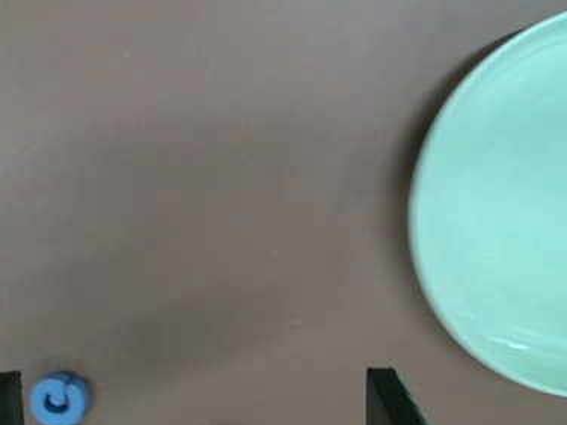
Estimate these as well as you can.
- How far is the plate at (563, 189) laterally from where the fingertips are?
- right by 7.2 in
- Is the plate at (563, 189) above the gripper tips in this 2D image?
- yes
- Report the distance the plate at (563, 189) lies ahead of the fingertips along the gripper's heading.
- around 5.5 in
